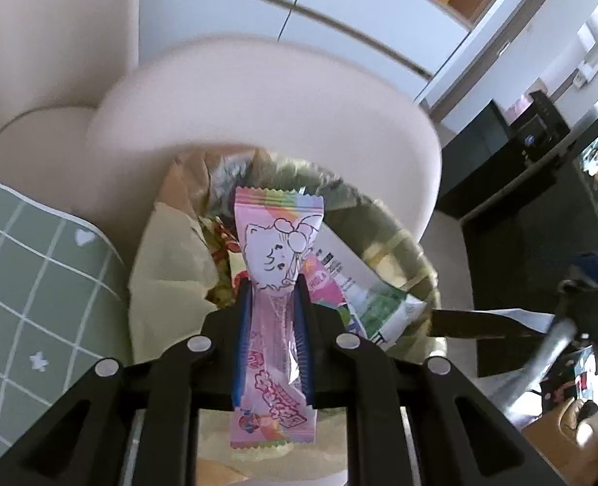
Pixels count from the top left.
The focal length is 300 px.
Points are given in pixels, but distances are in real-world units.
distance from the spot at column 179, row 139 to the spot at column 163, row 92: 1.5 inches
pink candy wrapper pixel: column 277, row 245
the beige chair @ column 272, row 99 distance from viewpoint: 8.2 inches
trash bin (x, y): column 399, row 245
